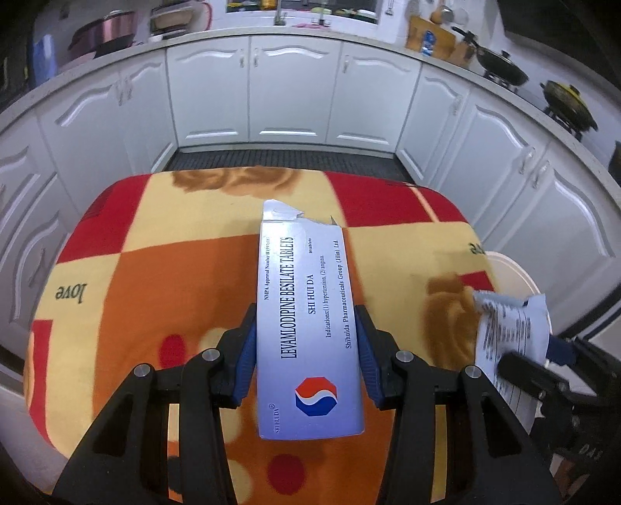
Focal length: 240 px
> the spot at pixel column 338, row 382 further than 4 cm from cam
Yes.
> I need to know: is the spot at pixel column 469, row 292 nearer the camera than the spot at pixel column 463, row 97 is?
Yes.
> At what distance from the camera does the spot at pixel column 375, row 79 appear?
About 100.4 cm.
> Calculate the distance from the spot at pixel column 463, row 97 to the spot at pixel column 380, row 211.
Close to 93.5 cm.
> How much distance separates the camera from the spot at pixel column 129, row 163?
It's about 72.9 cm away.
> Need to know if the spot at pixel column 380, row 211 is further from the camera than the spot at pixel column 379, row 139.
No.
> Tell me the distance between the spot at pixel column 338, row 382 and the spot at pixel column 375, row 79.
Straight line: 139.7 cm.
> If I drew a straight line from the spot at pixel column 129, row 163 to the spot at pixel column 469, row 292, how long would it be?
Straight line: 112.4 cm.
